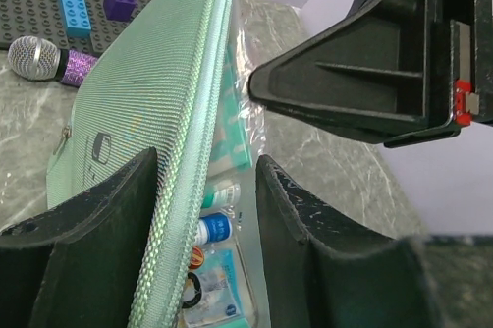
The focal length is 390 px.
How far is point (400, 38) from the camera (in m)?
0.19
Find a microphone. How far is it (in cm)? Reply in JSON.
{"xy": [33, 58], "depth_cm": 43.0}
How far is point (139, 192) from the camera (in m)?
0.12
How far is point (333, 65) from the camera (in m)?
0.18
